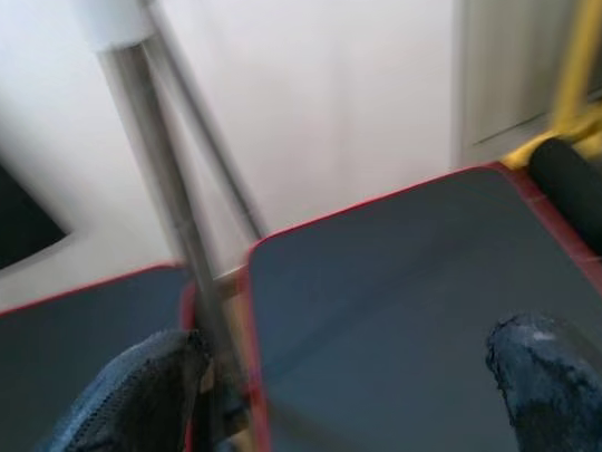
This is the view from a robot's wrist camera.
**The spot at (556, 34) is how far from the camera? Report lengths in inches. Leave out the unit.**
36.6

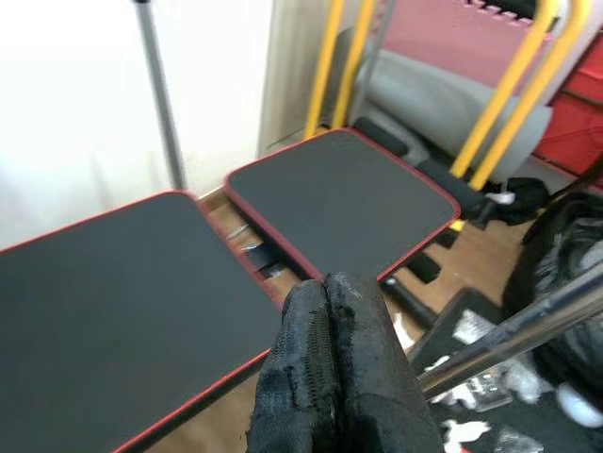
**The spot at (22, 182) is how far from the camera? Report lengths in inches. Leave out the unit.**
26.4

